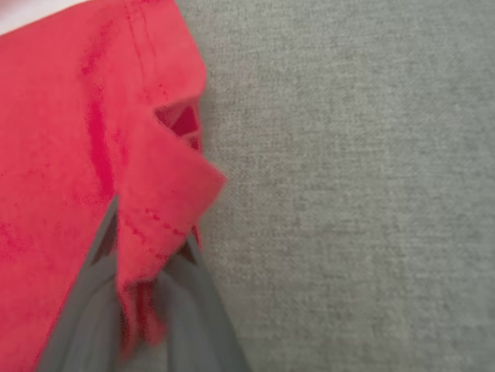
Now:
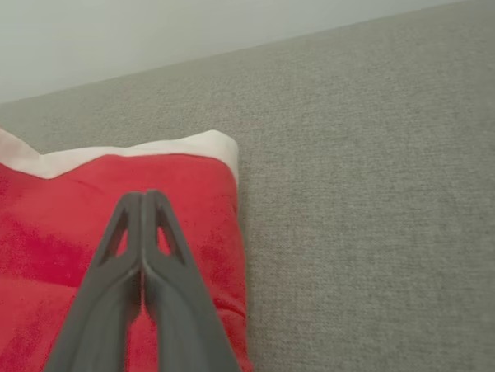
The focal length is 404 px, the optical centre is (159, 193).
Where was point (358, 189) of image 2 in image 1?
[244, 220]
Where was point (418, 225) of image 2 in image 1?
[337, 313]
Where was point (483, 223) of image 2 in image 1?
[449, 319]
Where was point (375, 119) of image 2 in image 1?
[281, 69]
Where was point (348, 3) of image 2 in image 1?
out of view
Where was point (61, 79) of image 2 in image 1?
out of view
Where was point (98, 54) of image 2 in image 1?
out of view
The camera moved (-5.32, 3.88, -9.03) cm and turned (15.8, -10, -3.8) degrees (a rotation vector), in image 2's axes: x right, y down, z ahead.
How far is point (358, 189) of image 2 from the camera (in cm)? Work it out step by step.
Match in image 1: (244, 220)
Lens distortion: small
Without the rotation = (244, 220) rotated by (-15.8, 10, 3.8) degrees = (324, 351)
Parallax in y = 351 − 189 = 162 px
Pixels from centre = 351 − 193 = 158 px
Depth = (focal length × move down − pixels from centre × move ahead) ÷ parallax = (404 × 3.88 − 158 × (-9.03)) ÷ 162 = (1567.52 − (-1426.74)) ÷ 162 = 2994.26 ÷ 162 = 18.5 cm
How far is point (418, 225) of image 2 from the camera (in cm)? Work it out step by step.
Match in image 1: (337, 313)
Lens distortion: small
Without the rotation = (337, 313) rotated by (-15.8, 10, 3.8) degrees = (450, 490)
Parallax in y = 490 − 225 = 265 px
Pixels from centre = 490 − 193 = 297 px
Depth = (focal length × move down − pixels from centre × move ahead) ÷ parallax = (404 × 3.88 − 297 × (-9.03)) ÷ 265 = (1567.52 − (-2681.91)) ÷ 265 = 4249.43 ÷ 265 = 16.0 cm
